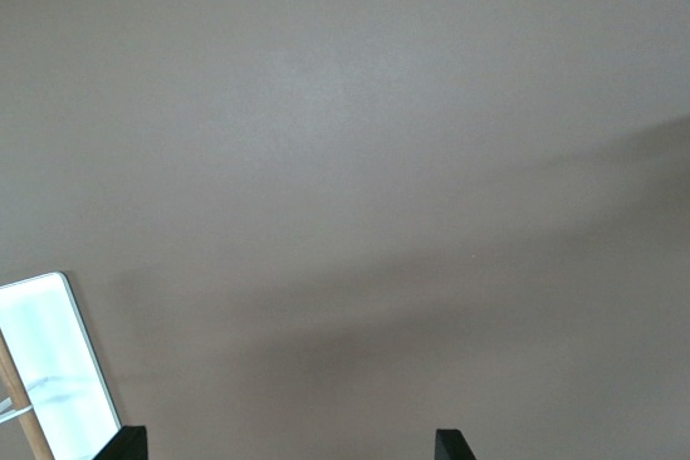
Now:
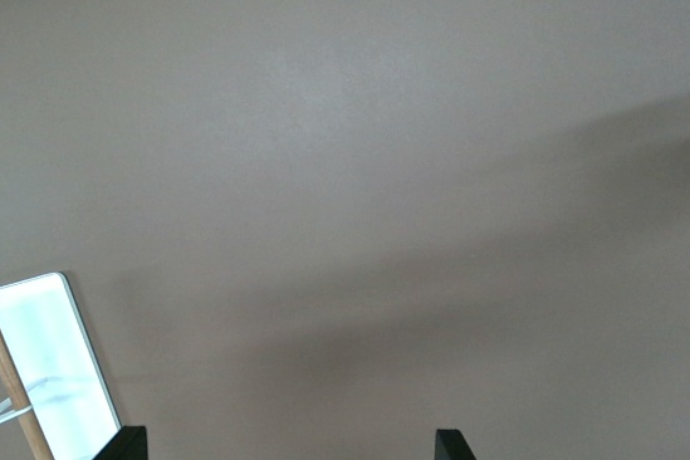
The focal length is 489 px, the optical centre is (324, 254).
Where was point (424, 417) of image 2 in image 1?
[425, 417]
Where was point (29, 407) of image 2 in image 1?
[29, 407]
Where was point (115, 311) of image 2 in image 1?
[115, 310]
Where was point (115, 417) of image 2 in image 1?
[115, 417]
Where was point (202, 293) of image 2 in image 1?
[203, 293]
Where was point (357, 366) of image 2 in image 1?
[358, 366]
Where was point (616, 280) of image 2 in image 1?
[616, 280]
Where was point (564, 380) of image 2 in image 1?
[565, 379]
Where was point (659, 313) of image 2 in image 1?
[659, 313]
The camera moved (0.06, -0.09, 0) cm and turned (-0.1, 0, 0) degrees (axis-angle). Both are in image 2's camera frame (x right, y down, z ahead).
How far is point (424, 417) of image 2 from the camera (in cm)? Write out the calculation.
In image 1: (425, 417)
Lens distortion: small
Corrected for the turn = (425, 417) rotated by (0.1, 0, 0) degrees = (425, 416)
Shift in x = 425 - 424 = 1 px, too small to triangulate
Depth by eye ≈ 56.6 cm
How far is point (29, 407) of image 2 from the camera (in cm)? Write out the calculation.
In image 1: (29, 407)
Lens distortion: small
Corrected for the turn = (29, 407) rotated by (0.1, 0, 0) degrees = (29, 406)
Shift in y = 406 - 407 = -1 px, too small to triangulate
Depth by eye ≈ 47.7 cm
